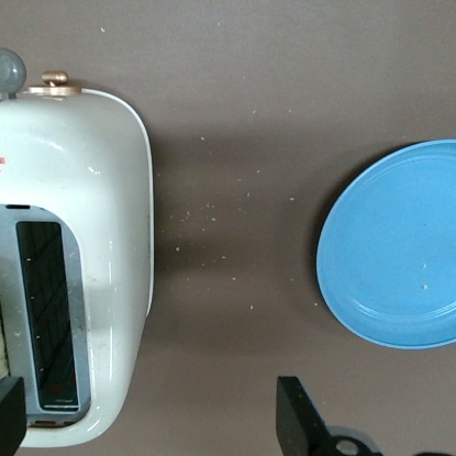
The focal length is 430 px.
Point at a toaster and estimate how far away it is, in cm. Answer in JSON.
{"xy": [42, 165], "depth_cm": 21.7}
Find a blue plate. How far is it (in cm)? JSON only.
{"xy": [423, 246], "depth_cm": 39.1}
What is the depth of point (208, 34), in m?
0.342
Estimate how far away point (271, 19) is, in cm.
33.7
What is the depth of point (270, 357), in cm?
44.0
